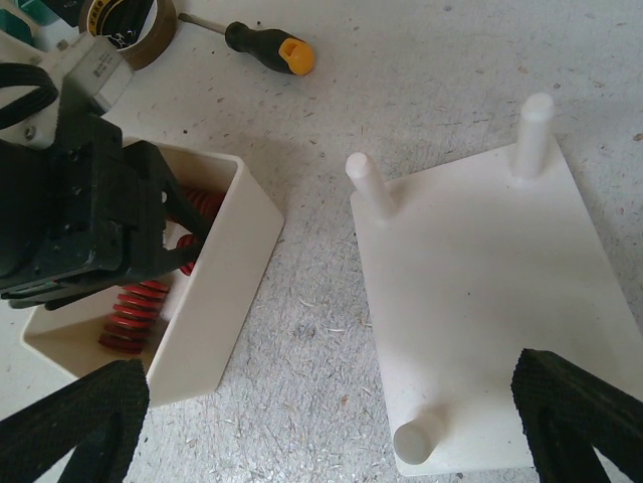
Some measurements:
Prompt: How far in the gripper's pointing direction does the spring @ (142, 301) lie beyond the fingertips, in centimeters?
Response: 14.6 centimeters

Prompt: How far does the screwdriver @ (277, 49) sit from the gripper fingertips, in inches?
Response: 10.7 inches

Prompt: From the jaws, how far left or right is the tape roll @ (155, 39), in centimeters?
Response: Left: 16.9 centimeters

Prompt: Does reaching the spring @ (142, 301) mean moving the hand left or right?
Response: Left

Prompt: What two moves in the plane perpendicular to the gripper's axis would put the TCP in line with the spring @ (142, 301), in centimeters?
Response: Left: 12.4 centimeters, then down: 8.5 centimeters

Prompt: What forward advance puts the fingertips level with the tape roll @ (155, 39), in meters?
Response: 0.356 meters

